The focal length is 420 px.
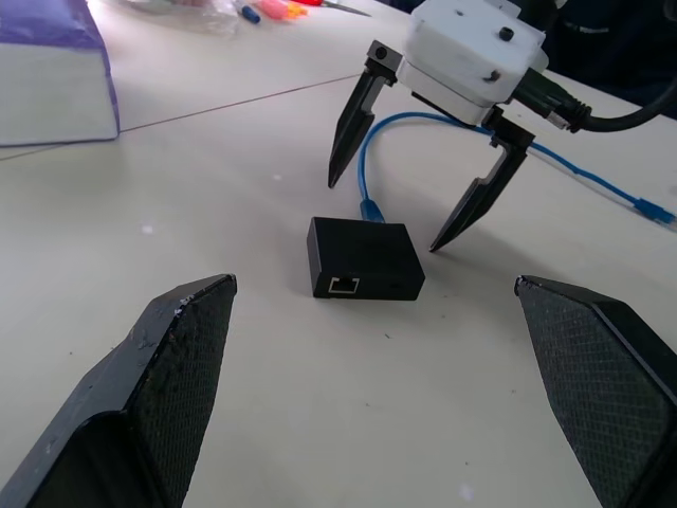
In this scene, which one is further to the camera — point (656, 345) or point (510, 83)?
point (510, 83)

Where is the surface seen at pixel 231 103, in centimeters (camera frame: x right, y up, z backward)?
(-7.9, 11.2, -30.5)

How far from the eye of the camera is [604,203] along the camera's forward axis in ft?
1.06

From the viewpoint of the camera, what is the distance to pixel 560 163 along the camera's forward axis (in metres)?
0.36

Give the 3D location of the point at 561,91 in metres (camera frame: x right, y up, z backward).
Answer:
(0.087, 0.064, -0.162)

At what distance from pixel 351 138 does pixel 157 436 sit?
0.624 ft

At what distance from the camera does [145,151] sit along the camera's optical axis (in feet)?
0.78

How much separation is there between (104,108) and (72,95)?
0.02 meters

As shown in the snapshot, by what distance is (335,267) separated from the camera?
18.5cm

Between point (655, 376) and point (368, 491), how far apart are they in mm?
97

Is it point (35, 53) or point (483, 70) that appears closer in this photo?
point (483, 70)

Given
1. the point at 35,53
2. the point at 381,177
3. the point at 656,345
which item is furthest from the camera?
the point at 381,177

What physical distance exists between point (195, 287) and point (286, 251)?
0.399 feet

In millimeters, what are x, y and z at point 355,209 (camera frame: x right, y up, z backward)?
(10, 27, -242)

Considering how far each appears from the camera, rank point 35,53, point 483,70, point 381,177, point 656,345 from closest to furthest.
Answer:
1. point 656,345
2. point 483,70
3. point 35,53
4. point 381,177

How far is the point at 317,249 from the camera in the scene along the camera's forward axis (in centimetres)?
19.1

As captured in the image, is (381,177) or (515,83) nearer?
(515,83)

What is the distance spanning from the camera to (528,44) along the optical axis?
0.489 feet

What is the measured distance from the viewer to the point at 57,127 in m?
0.22

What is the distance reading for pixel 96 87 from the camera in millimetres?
218

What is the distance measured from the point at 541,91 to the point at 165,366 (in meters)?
0.17

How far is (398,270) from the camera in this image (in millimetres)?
193

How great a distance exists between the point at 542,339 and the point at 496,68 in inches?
3.88
